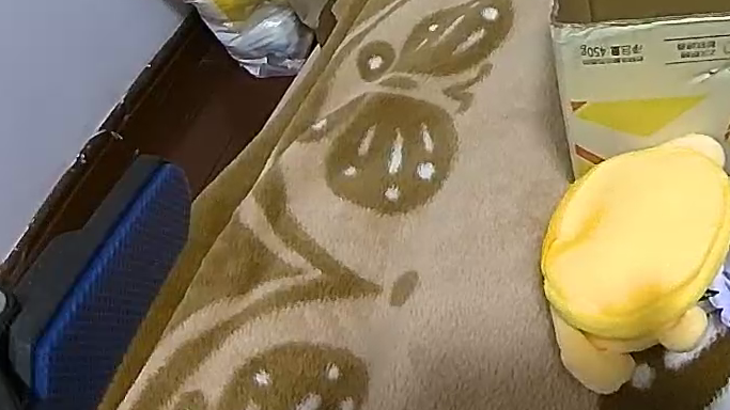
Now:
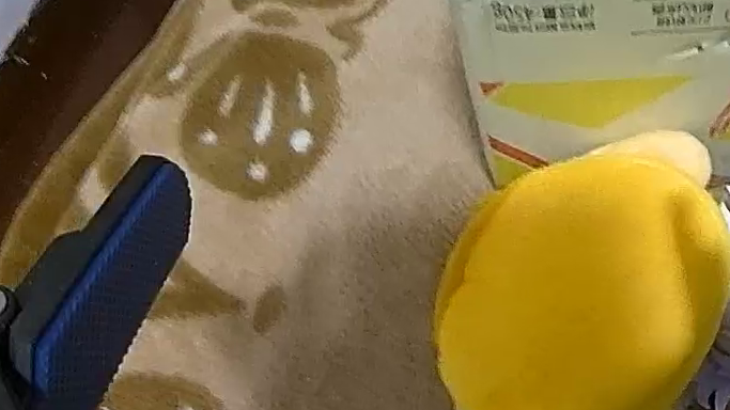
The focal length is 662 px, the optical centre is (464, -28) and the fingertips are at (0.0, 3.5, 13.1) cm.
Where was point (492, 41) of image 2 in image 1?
[579, 71]
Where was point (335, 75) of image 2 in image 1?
[451, 124]
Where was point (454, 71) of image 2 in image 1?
[545, 112]
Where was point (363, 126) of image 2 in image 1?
[475, 158]
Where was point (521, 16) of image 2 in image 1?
[598, 53]
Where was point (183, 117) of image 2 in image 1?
[327, 158]
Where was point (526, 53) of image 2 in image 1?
[601, 80]
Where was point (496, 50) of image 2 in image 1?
[582, 78]
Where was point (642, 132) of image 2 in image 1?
[678, 137]
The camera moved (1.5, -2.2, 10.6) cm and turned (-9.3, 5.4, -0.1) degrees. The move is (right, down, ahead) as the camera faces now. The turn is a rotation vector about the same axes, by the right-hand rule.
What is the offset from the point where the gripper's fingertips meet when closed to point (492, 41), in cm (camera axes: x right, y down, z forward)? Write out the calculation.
Match in image 1: (579, 71)
Lens distortion: small
Without the rotation = (579, 71) rotated by (9.3, -5.4, 0.1) degrees = (514, -38)
Shift in y = -38 − 41 = -79 px
Pixels from centre = -38 − (-28) = -10 px
Depth = (focal length × move down − pixels from centre × move ahead) / shift = (662 × (-2.2) − (-10) × 10.6) / (-79) = (-1456.4 − (-106)) / (-79) = -1350.4 / (-79) = 17.1 cm
Right of the camera = (x − centre x) × depth / focal length = (492 − 464) × 17.1 / 662 = 0.7 cm
Down from the camera = (y − centre y) × depth / focal length = (41 − (-28)) × 17.1 / 662 = 1.8 cm
From the fingertips = (right, down, depth) − fingertips = (0.7, 1.8, 17.1) − (0.0, 3.5, 13.1) = (0.7, -1.7, 4.0) cm
Between the fingers? no
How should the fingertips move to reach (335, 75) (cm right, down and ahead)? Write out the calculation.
Match in image 1: (451, 124)
Lens distortion: small
Without the rotation = (451, 124) rotated by (9.3, -5.4, 0.1) degrees = (389, 14)
Shift in y = 14 − 75 = -61 px
Pixels from centre = 14 − (-28) = 42 px
Depth = (focal length × move down − pixels from centre × move ahead) / shift = (662 × (-2.2) − 42 × 10.6) / (-61) = (-1456.4 − 445.2) / (-61) = -1901.6 / (-61) = 31.2 cm
Right of the camera ≈ -6.2 cm
Down from the camera ≈ 4.9 cm
From the fingertips = (right, down, depth) − fingertips = (-6.2, 4.9, 31.2) − (0.0, 3.5, 13.1) = (-6.2, 1.4, 18.1) cm
Between the fingers? no
